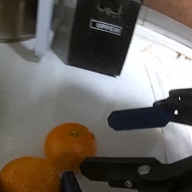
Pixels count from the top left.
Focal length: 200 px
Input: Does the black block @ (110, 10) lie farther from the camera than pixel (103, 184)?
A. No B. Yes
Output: B
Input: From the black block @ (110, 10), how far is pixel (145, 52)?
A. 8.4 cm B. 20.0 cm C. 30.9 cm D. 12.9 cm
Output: B
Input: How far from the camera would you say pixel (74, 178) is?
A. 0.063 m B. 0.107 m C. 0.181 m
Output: B
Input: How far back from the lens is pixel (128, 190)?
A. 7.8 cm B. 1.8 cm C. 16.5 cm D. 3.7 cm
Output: C
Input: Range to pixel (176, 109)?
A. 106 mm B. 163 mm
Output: B
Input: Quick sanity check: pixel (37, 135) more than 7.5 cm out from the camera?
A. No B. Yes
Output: B
